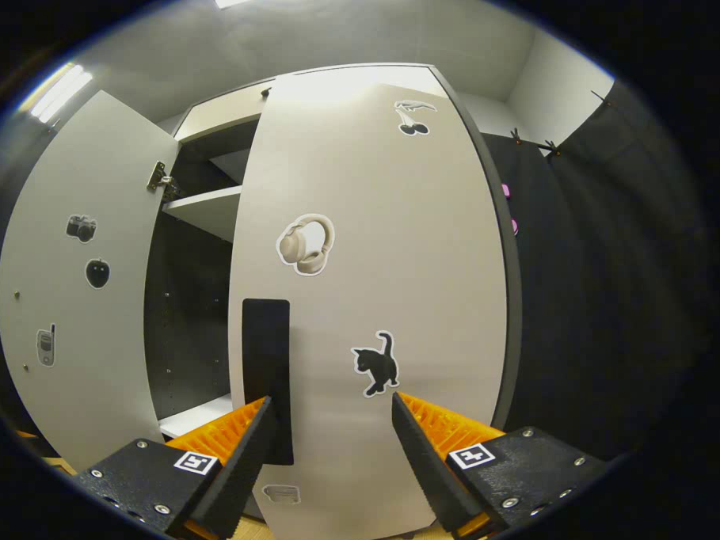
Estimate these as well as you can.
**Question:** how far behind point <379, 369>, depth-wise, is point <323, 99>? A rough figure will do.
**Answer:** 8 cm

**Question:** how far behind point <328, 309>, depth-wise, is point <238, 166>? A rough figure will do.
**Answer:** 25 cm

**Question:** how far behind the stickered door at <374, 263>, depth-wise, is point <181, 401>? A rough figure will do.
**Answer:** 11 cm

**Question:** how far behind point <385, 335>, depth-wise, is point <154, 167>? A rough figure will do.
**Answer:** 7 cm

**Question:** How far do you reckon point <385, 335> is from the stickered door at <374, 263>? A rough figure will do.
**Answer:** 7 cm

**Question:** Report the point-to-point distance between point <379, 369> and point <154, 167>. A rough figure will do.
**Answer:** 47 cm

